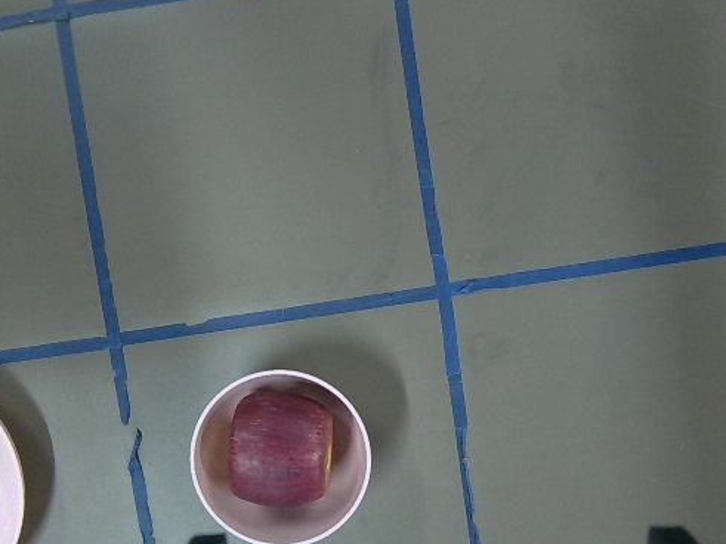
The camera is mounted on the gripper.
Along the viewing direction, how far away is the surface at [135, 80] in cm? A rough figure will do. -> 50 centimetres
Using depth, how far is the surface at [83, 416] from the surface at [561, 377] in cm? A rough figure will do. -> 35 centimetres
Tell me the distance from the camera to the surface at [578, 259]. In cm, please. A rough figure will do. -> 49 centimetres
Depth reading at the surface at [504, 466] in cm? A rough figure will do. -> 50 centimetres
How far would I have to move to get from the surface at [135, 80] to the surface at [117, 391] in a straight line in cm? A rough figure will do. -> 23 centimetres
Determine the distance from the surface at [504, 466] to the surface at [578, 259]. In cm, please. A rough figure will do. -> 16 centimetres
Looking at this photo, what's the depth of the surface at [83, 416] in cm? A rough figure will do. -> 51 centimetres
